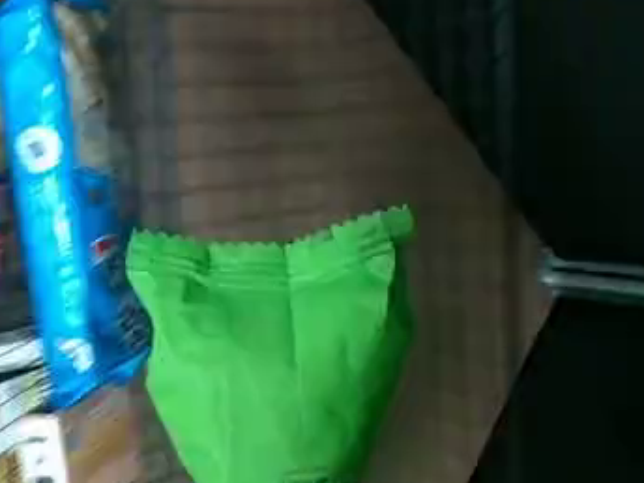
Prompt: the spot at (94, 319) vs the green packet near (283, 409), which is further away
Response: Probably the spot at (94, 319).

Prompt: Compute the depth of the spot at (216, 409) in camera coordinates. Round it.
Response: 5 inches.

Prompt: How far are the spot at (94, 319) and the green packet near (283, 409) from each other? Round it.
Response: My estimate is 11 inches.

